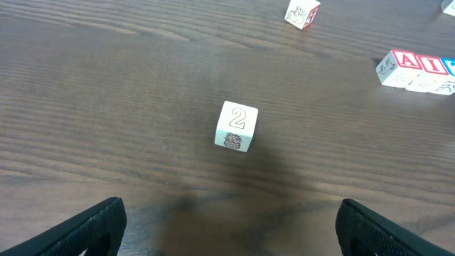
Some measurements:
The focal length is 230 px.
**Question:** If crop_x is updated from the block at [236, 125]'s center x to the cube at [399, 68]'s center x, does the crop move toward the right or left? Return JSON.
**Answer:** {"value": "right"}

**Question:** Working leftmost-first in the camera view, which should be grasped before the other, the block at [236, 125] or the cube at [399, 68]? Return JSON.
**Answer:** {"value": "the block"}

